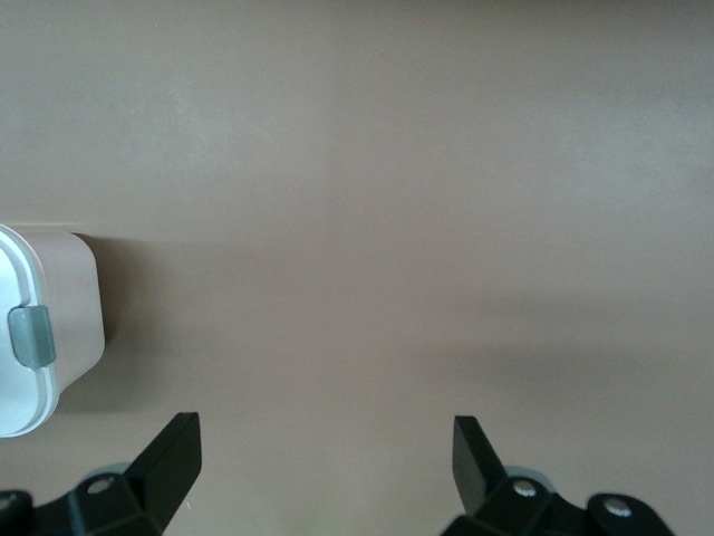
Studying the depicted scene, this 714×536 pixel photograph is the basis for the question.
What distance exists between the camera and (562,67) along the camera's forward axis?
1.737 feet

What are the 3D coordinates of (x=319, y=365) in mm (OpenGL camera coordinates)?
(-56, -134, -603)

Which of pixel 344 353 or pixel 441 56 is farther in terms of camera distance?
pixel 344 353

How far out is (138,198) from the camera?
0.57m

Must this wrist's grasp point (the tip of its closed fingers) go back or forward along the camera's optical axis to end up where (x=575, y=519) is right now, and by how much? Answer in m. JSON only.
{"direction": "back", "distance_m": 0.063}

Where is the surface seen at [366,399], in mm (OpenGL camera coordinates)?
(9, -183, -609)

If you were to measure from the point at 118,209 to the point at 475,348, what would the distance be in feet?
1.70

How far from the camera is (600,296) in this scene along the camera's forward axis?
575mm

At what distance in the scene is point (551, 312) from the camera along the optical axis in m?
0.58

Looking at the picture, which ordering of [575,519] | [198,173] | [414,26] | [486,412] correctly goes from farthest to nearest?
[486,412]
[198,173]
[414,26]
[575,519]

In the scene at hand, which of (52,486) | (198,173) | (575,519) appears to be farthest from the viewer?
(52,486)

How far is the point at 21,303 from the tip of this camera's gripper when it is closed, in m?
0.43

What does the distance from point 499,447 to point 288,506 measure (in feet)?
1.06

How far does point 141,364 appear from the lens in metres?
0.61

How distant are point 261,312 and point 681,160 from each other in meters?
0.58

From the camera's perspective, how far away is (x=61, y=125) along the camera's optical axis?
559 mm

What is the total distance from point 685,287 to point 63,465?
36.33 inches

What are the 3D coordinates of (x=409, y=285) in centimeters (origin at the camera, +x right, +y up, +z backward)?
(6.7, -2.1, -58.0)

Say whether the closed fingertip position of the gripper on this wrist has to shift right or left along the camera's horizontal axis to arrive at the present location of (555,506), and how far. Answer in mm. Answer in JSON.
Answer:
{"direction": "right", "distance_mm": 58}

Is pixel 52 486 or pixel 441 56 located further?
pixel 52 486

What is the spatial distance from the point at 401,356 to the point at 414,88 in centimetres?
35.2

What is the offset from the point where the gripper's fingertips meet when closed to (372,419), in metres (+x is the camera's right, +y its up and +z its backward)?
(0.028, -0.153, -0.450)

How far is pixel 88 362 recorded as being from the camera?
1.821 feet

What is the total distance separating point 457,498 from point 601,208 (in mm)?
454

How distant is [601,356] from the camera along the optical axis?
588mm

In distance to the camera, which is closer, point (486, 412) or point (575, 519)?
point (575, 519)

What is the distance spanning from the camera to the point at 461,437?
0.473 feet
